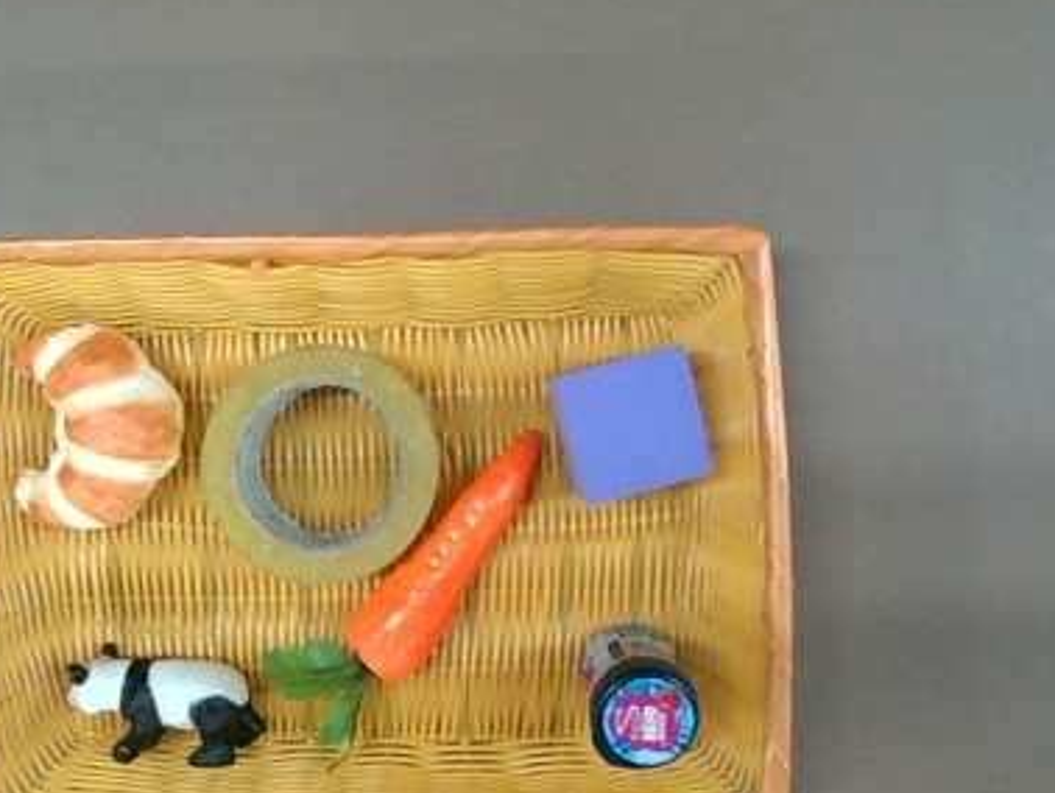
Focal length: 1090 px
Operator: Placing cropped thumbnails of the croissant and the carrot side by side in their original left-to-right order, which would be at the left end, the carrot or the croissant?
Robot: The croissant.
Operator: Which side of the image centre is crowded by the tape, right or left?
Robot: Left.
Operator: Looking from the camera, where would a wedge on the croissant stop it from drifting sideways into the tape, right or left?
Robot: Right.
Operator: If someone claimed the tape is larger than the blue block located at [629, 414], would they be in error?
Robot: No.
Operator: If a scanner read the photo column by column starting from the right, which would it reach first: the carrot or the blue block located at [629, 414]?
Robot: The blue block.
